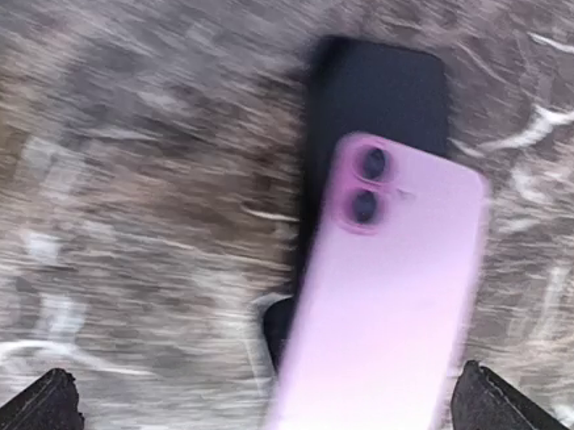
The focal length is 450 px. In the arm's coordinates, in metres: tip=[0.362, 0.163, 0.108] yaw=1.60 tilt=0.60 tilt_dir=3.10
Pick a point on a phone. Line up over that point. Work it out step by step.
Phone: at (385, 301)
Where the gripper would land: (259, 325)
Gap right in the image ≈ 0.049 m
Gap up in the image ≈ 0.012 m
Image right, in the arm's axes = (cos(yaw), sin(yaw)) = (cos(1.60), sin(1.60)) = (-0.029, 1.000)
Image up, in the arm's axes = (-sin(yaw), cos(yaw)) = (-1.000, -0.029)
Move = gap right · image right + gap up · image up = 0.049 · (-0.029, 1.000) + 0.012 · (-1.000, -0.029) = (-0.013, 0.049) m
Goal = tip + move = (0.362, 0.163) + (-0.013, 0.049) = (0.349, 0.212) m
Distance to move = √((-0.013)² + 0.049²) = 0.051 m
Lined up already (within 0.02 m)? 0.051 ≥ 0.02, so no
